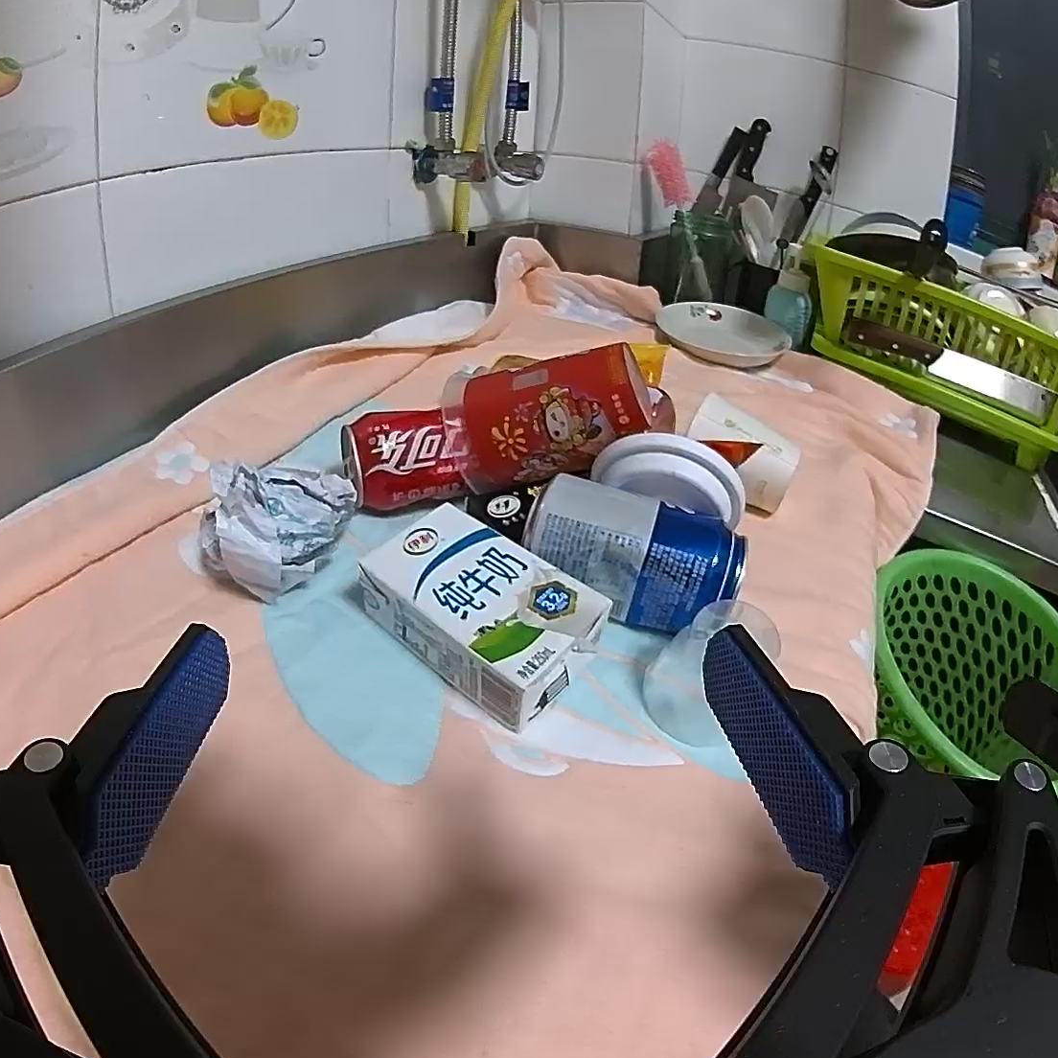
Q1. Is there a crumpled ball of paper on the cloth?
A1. Yes, a crumpled whitish ball of paper is on the left side of the pile.

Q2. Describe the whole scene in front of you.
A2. A pile of used packaging, including drink cans, a carton and crumpled paper, lies on a peach cloth with pale blue and white patterns. Behind it are white tiled walls with pipes and a jar of utensils near some knives. A green dish rack and a green basket are on the right, and two blue-padded gripper fingers reach in from the bottom.

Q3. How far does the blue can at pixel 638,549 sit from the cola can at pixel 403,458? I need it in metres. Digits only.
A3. 0.151

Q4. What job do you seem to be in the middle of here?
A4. Picking up or sorting rubbish

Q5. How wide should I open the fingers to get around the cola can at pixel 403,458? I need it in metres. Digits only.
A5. 0.066

